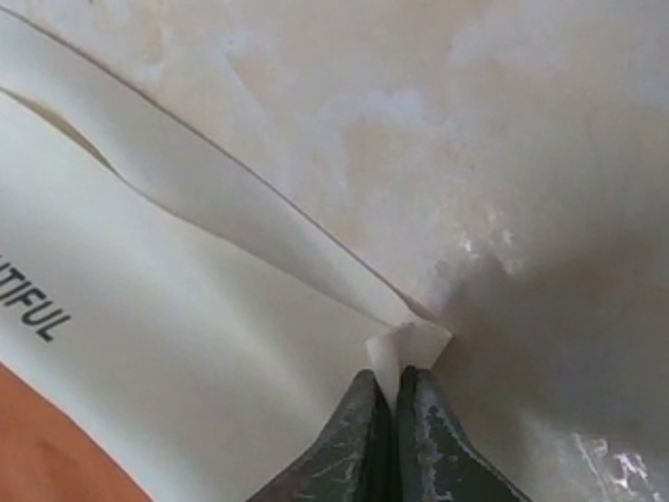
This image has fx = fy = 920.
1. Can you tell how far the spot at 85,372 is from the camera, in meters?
About 0.194 m from the camera.
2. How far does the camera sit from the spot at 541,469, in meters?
It's roughly 0.146 m from the lens.
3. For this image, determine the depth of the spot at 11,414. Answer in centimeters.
It's 23.7 cm away.
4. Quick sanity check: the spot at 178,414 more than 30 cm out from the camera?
no
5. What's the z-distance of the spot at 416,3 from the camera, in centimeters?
It's roughly 13.4 cm from the lens.
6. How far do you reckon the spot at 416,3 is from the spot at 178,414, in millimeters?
About 96 mm apart.
